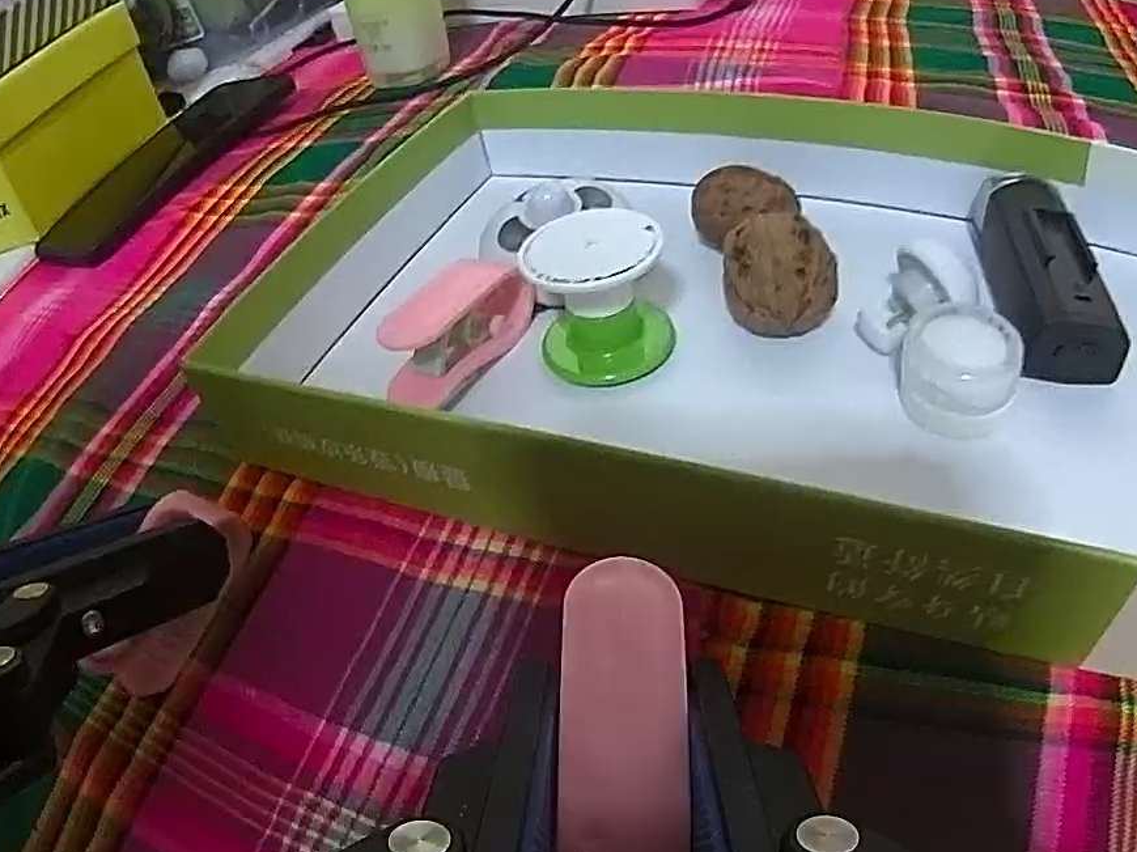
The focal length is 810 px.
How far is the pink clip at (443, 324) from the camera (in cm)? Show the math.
Real size ≈ 2.6 cm
Endpoints: (413, 293), (485, 368)
Size in the image = √((485 - 413)² + (368 - 293)²) = 104 px
Depth = focal length · real size / size in the image = 810 · 2.6 / 104 = 20.2 cm
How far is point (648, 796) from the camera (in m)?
0.100
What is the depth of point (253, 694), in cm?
15.3
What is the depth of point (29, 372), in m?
0.262
